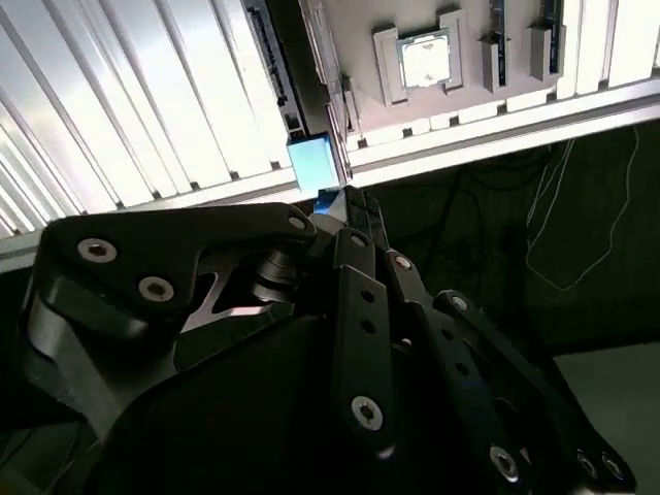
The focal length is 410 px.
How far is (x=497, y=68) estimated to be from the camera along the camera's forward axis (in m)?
0.292

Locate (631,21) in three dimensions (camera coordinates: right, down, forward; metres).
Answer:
(0.227, -0.168, 0.302)

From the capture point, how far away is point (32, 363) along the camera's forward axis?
0.078 meters

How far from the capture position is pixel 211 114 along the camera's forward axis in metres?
0.343

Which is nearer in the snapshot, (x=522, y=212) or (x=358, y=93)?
(x=358, y=93)

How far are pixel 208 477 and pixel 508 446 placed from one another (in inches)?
2.02

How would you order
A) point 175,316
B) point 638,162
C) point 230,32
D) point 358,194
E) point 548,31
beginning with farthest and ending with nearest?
point 638,162 > point 230,32 > point 548,31 > point 358,194 > point 175,316

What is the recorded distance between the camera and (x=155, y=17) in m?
0.302

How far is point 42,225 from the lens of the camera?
0.405 metres

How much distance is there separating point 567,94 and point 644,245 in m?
1.474

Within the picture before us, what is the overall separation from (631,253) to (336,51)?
5.297 ft

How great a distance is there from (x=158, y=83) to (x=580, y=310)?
1.782 metres

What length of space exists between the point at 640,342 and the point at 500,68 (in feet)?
6.496

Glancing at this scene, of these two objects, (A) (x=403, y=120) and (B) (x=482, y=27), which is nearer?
(B) (x=482, y=27)

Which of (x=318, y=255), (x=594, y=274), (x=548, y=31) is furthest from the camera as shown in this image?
(x=594, y=274)

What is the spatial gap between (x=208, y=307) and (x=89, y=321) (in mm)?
32

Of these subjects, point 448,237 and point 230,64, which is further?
point 448,237

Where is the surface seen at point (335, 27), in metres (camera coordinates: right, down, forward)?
(0.005, -0.161, 0.299)

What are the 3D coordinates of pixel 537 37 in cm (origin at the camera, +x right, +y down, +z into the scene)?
(15.0, -14.9, 28.8)

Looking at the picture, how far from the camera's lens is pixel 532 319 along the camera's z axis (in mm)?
1639

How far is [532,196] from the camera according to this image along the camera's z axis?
1335 millimetres

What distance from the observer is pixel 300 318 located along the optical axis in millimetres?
90

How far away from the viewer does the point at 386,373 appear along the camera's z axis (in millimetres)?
76
